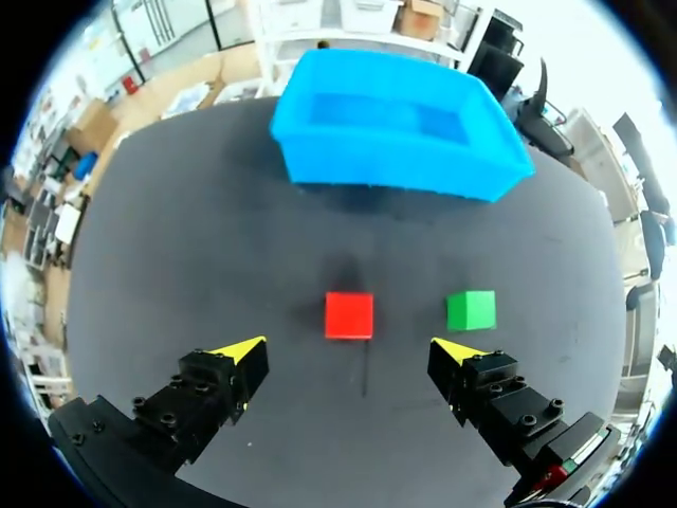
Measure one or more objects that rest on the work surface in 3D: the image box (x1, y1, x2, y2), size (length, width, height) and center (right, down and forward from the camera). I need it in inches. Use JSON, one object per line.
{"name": "green cube", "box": [446, 291, 496, 331], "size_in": [1.4, 1.1, 1.1], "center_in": [4.2, 1.8, 6.1]}

